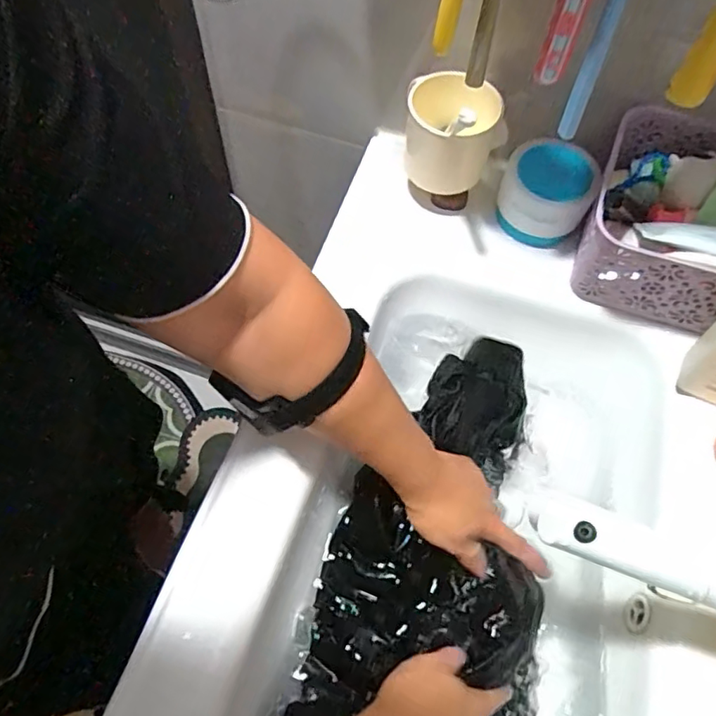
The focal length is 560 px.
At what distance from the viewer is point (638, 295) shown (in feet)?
1.68

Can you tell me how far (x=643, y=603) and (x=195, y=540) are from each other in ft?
1.18

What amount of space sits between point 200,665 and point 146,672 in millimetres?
37

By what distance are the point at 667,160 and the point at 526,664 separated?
1.521ft

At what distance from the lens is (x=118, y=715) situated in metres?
0.37

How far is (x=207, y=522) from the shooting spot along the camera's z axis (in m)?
0.43

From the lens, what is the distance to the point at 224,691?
1.335 feet

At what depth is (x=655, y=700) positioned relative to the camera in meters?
0.41

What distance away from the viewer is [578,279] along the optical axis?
1.764 feet

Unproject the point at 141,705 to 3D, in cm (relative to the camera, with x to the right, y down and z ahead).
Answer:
(-14.6, 23.5, 37.7)

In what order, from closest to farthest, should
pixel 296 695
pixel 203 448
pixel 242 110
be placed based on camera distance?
pixel 296 695 → pixel 242 110 → pixel 203 448

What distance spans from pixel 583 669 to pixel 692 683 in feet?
0.31

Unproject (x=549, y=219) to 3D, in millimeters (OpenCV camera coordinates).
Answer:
(182, -132, 530)

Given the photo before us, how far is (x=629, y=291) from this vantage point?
514 mm

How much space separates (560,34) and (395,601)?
0.45 metres

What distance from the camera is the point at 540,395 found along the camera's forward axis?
61.4 cm

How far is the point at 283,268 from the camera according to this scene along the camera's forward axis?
33.0 cm

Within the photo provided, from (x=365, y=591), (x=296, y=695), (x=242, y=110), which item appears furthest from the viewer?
(x=242, y=110)

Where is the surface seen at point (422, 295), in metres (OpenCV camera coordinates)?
(0.066, -0.065, 0.574)

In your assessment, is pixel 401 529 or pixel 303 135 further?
pixel 303 135

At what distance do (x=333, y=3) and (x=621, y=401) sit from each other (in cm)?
47.9

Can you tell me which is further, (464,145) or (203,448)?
(203,448)
